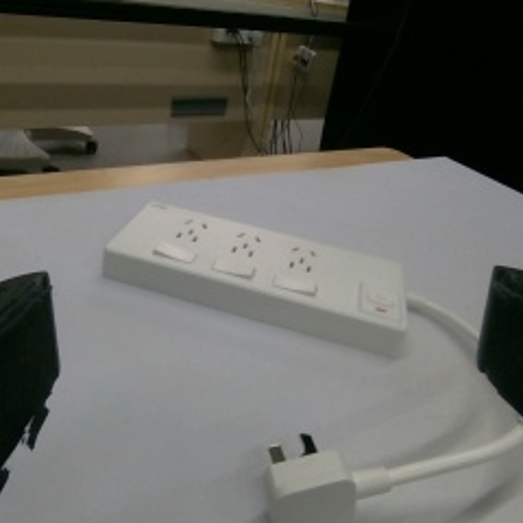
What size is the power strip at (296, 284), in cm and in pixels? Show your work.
Actual size ≈ 21.1 cm
Endpoints: (115, 238), (406, 312)
Size in pixels = √((406 − 115)² + (312 − 238)²) = 300 px
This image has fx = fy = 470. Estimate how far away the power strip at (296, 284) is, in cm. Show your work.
Depth = focal length × actual size ÷ size in pixels = 470 × 21.1 ÷ 300 = 33.1 cm
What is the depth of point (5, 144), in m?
1.819
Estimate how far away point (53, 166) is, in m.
1.855
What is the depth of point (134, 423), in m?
0.247
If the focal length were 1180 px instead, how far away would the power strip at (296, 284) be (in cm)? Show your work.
Depth = focal length × actual size ÷ size in pixels = 1180 × 21.1 ÷ 300 = 83.0 cm
